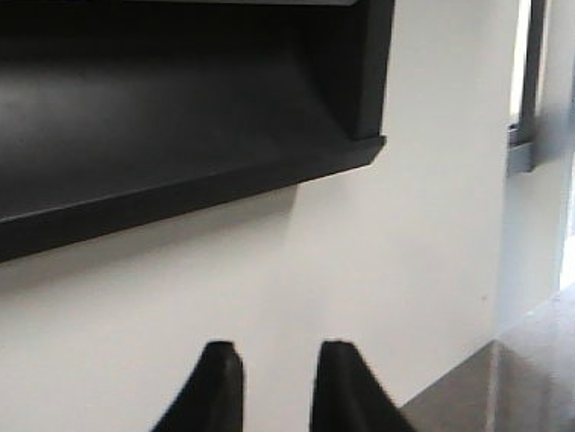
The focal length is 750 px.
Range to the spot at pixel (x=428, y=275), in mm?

797 mm

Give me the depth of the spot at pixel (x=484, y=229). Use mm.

884 mm

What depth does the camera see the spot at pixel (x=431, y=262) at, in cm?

79.8 cm

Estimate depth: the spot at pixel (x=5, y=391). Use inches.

16.8 in

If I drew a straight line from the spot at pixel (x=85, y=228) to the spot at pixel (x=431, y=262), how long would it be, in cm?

50.0 cm

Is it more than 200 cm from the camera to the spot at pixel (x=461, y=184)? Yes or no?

no

